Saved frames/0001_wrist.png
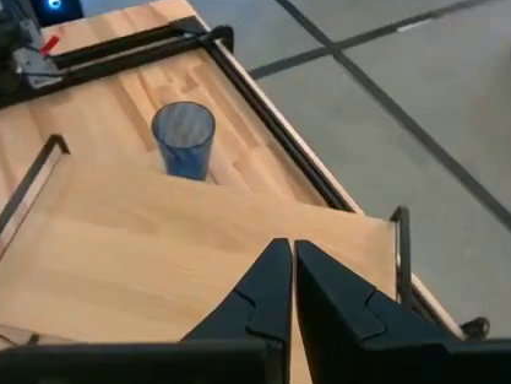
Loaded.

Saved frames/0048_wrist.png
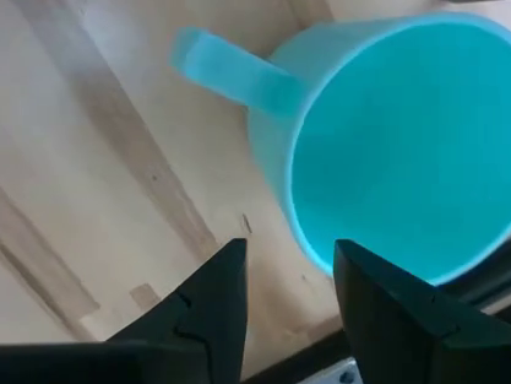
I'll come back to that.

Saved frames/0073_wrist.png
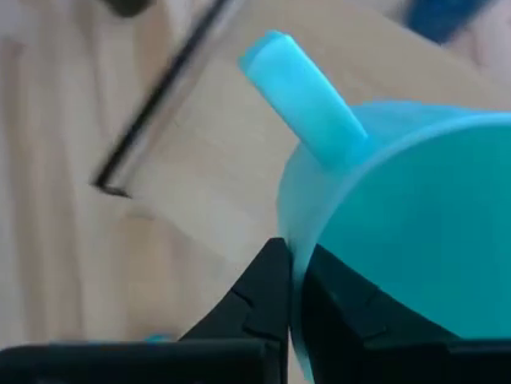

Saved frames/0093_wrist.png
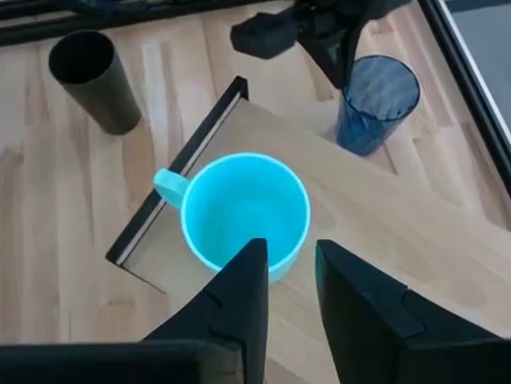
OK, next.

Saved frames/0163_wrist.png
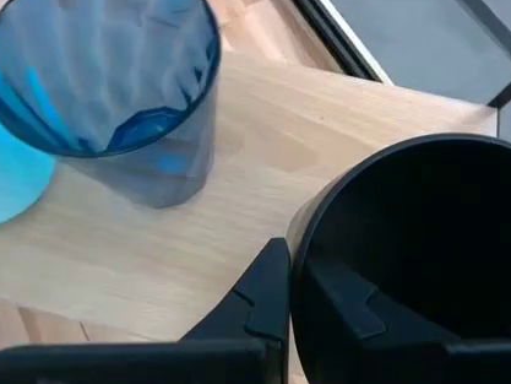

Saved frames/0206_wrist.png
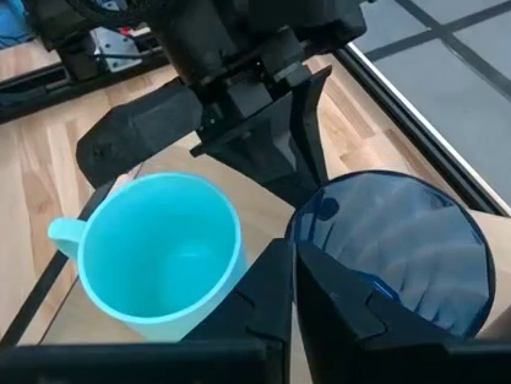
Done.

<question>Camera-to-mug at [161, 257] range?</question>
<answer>The distance from the camera to the mug at [161, 257] is 0.28 m.</answer>
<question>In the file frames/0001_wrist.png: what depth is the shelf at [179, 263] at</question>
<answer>The z-distance from the camera to the shelf at [179, 263] is 0.42 m.</answer>
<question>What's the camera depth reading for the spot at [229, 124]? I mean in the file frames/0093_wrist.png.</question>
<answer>The image puts the spot at [229, 124] at a depth of 0.39 m.</answer>
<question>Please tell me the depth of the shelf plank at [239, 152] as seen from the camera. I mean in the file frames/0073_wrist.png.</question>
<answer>Seen from the camera, the shelf plank at [239, 152] lies at a depth of 0.27 m.</answer>
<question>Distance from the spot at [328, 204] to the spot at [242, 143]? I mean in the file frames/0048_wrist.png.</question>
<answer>The vector from the spot at [242, 143] to the spot at [328, 204] has a length of 0.05 m.</answer>
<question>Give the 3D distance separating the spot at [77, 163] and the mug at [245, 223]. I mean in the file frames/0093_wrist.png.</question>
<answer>As the crow flies, the spot at [77, 163] to the mug at [245, 223] is 0.32 m.</answer>
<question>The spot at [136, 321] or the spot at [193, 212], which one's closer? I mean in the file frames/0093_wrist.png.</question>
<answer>From the camera's viewpoint, the closer of the spot at [193, 212] and the spot at [136, 321] is the spot at [193, 212].</answer>
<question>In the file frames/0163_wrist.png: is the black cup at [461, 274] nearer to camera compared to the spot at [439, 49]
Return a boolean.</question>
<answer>true</answer>
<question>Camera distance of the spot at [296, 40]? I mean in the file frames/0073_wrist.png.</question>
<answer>Seen from the camera, the spot at [296, 40] lies at a depth of 0.27 m.</answer>
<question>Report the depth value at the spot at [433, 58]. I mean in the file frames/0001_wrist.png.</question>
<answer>Relative to the camera, the spot at [433, 58] sits at a depth of 2.33 m.</answer>
